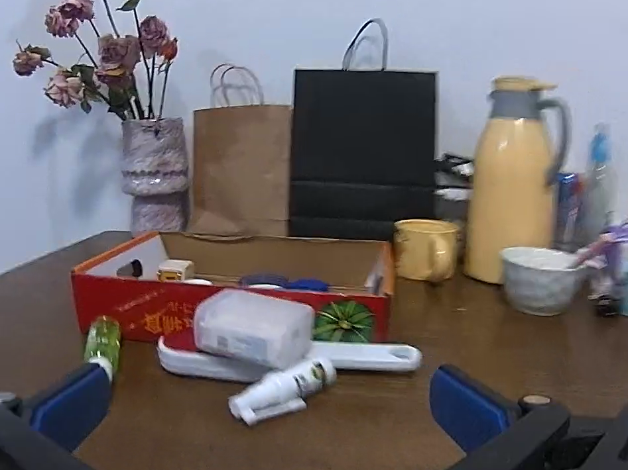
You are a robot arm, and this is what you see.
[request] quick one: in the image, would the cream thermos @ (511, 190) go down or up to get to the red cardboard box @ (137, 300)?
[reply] down
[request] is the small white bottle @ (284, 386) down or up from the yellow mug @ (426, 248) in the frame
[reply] down
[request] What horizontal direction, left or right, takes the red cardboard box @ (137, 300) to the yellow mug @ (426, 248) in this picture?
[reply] right
